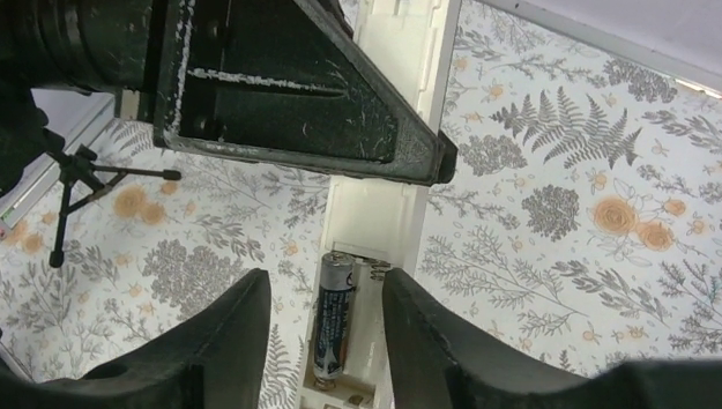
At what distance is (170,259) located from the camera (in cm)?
58.0

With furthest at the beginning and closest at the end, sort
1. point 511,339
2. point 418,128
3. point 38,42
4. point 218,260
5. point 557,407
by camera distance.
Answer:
point 218,260 > point 511,339 > point 38,42 > point 418,128 > point 557,407

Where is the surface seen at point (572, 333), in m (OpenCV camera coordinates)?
(0.201, 0.123, 0.487)

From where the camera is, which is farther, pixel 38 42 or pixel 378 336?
pixel 38 42

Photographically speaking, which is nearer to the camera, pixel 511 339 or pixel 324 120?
pixel 324 120

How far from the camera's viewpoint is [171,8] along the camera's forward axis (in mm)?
153

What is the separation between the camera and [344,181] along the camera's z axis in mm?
162

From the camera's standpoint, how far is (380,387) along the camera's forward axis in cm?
16.0

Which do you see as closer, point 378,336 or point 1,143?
point 378,336

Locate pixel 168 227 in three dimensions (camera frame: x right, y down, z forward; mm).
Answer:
(-238, 28, 599)

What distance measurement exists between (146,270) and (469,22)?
51.0cm

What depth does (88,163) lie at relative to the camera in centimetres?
58.9

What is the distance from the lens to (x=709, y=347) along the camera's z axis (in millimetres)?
466

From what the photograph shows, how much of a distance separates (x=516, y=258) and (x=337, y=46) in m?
0.421

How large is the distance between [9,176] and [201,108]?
131 millimetres

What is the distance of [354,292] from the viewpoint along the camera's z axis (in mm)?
160

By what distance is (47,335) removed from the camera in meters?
0.564

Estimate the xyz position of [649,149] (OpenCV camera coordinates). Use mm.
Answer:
(306, -58, 550)

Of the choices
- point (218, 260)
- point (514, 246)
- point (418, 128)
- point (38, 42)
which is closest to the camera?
point (418, 128)

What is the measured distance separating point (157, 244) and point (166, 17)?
0.488 m

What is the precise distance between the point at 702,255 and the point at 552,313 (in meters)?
0.154

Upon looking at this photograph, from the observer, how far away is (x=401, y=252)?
156mm

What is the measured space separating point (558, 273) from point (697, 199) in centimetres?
15.9
